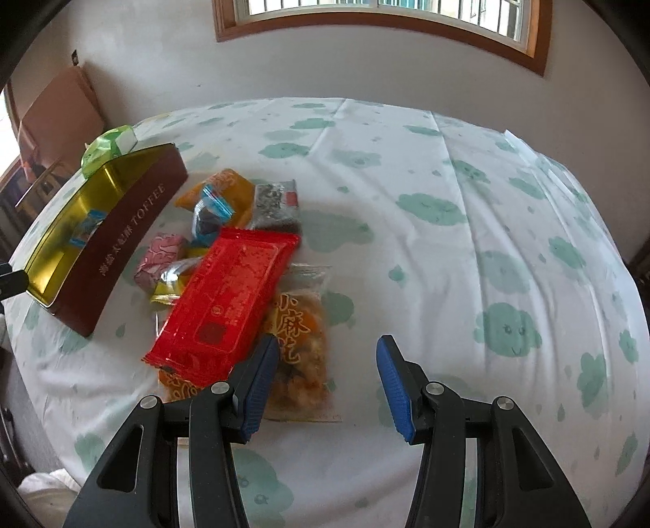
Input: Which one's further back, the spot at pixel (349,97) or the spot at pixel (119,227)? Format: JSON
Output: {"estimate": "spot at pixel (349,97)"}
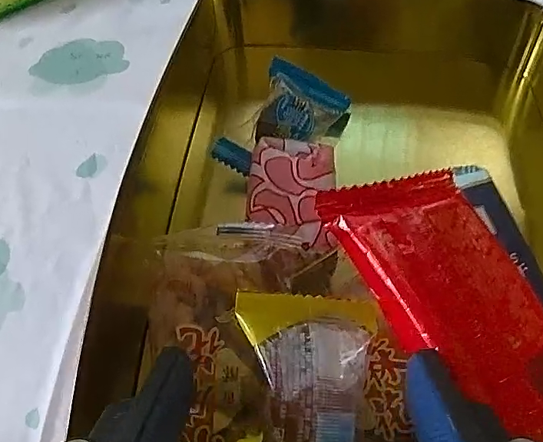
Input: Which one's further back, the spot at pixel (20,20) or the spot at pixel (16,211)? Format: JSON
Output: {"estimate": "spot at pixel (20,20)"}
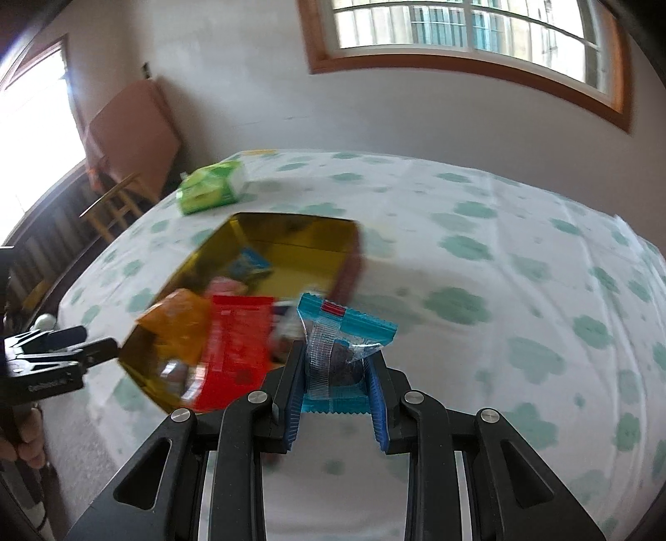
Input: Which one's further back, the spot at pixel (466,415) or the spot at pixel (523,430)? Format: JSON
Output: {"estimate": "spot at pixel (523,430)"}
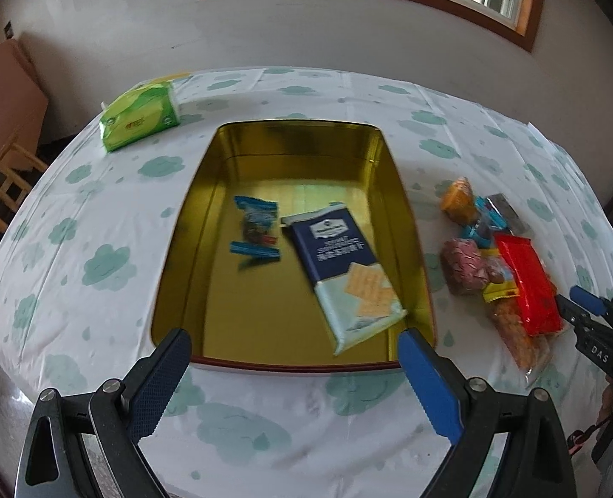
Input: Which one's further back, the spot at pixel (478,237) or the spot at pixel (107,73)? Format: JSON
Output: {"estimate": "spot at pixel (107,73)"}
